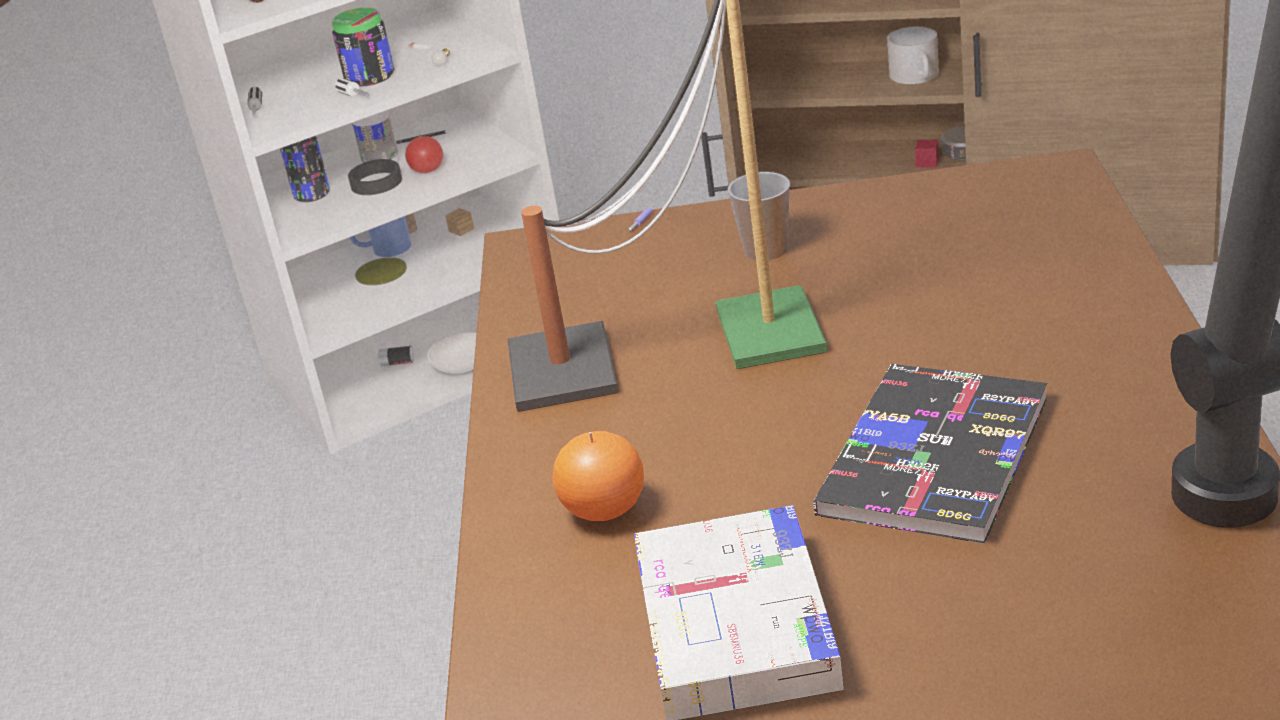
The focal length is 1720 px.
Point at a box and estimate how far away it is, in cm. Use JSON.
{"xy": [736, 614], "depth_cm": 136.3}
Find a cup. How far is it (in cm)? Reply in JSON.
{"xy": [772, 212], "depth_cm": 186.6}
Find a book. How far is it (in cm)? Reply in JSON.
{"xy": [933, 453], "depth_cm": 153.6}
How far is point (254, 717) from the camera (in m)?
2.495
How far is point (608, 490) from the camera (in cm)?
150.4
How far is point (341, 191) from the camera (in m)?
3.007
